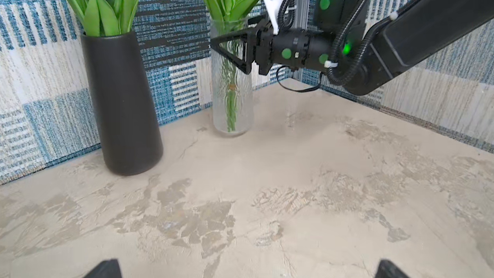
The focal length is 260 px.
Prompt: If the image centre were the origin and the x-axis pointed right, would the black vase's x value be negative or positive?
Options: positive | negative
Response: negative

Prompt: After a left-right mirror of this image, would the black vase sit in the left or right half?
Options: left | right
Response: right

